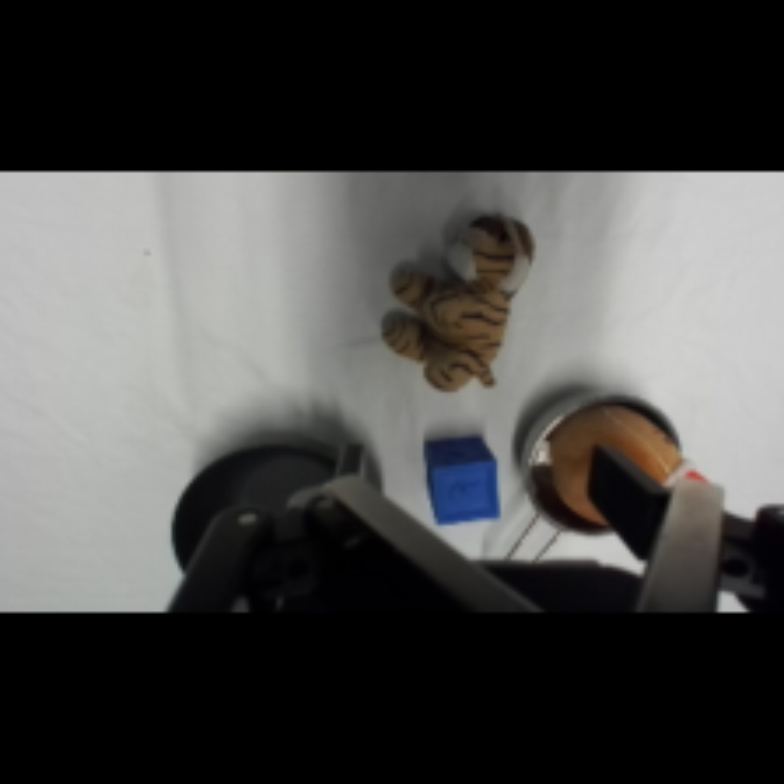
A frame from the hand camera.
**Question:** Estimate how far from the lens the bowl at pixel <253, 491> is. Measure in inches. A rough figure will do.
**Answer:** approximately 16 inches

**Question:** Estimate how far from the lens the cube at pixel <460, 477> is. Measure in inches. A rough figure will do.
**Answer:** approximately 14 inches

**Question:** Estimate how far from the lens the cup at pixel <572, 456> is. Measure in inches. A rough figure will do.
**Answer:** approximately 14 inches

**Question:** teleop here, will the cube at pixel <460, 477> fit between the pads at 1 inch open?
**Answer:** nope

